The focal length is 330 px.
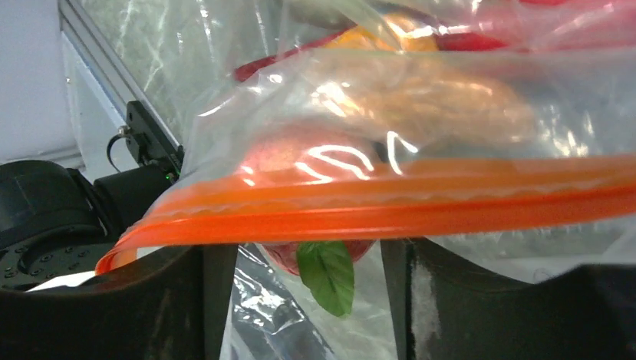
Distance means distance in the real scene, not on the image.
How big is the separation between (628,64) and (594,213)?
0.06 m

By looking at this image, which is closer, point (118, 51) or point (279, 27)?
point (279, 27)

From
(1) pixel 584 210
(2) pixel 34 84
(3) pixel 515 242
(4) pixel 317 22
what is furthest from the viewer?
(2) pixel 34 84

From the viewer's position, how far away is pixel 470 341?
55 millimetres

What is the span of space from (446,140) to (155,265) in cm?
10.1

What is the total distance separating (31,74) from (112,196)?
12.38 inches

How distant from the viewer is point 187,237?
0.09 m

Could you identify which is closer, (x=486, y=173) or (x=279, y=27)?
(x=486, y=173)

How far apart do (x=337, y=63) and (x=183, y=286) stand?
0.10 meters

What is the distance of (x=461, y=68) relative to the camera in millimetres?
119

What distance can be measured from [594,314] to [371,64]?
11.2 centimetres

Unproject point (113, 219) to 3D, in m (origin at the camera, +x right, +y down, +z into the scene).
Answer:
(-0.162, 0.031, 0.266)

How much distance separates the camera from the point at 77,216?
23.8 cm

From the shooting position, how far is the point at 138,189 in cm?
28.6

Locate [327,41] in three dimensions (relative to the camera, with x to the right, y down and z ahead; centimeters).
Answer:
(0.5, -6.6, 15.7)

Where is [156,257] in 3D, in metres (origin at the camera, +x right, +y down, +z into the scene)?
(-0.045, 0.022, 0.093)

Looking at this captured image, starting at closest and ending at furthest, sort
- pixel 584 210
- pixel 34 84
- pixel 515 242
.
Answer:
1. pixel 584 210
2. pixel 515 242
3. pixel 34 84

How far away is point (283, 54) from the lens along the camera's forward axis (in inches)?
7.43

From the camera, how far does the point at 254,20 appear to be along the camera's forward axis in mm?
198

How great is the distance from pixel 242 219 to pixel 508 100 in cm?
10.1

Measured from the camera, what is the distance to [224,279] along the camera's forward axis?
10.8 centimetres

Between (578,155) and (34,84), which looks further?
(34,84)

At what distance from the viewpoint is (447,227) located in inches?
3.01
